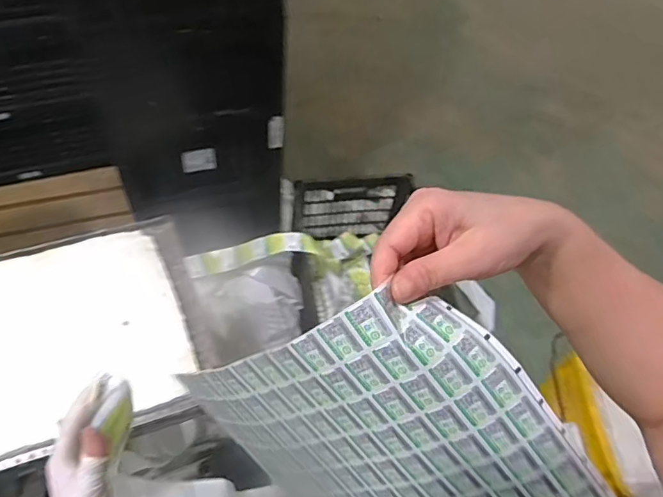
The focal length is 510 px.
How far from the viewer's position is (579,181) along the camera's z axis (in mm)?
2187

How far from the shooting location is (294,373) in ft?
1.03

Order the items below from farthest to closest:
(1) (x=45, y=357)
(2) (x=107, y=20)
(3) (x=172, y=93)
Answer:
(3) (x=172, y=93) → (2) (x=107, y=20) → (1) (x=45, y=357)

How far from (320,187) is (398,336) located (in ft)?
4.09

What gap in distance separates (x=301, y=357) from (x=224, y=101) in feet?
3.06

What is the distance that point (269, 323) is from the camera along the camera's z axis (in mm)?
1386

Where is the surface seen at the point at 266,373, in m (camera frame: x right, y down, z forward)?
(-0.043, 0.083, 0.325)

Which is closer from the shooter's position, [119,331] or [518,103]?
[119,331]

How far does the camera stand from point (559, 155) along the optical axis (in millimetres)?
2162

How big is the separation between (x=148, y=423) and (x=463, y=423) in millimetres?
617

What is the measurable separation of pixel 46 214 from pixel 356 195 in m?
0.98

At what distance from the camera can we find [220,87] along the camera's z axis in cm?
110.1

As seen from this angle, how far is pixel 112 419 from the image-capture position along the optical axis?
17.01 inches

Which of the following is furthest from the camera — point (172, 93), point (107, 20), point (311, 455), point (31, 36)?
point (31, 36)

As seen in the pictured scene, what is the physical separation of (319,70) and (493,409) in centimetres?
192.6

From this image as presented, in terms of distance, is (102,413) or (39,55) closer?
(102,413)

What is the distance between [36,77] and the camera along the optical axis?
1.40 meters

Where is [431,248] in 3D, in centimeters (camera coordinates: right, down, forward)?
(6.0, 0.2, 31.7)

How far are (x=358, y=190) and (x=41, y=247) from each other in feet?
2.93

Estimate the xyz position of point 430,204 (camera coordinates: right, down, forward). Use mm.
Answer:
(56, -24, 305)

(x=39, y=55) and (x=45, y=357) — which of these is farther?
(x=39, y=55)

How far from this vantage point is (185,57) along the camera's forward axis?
3.352ft

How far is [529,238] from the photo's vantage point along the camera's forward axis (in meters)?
0.31
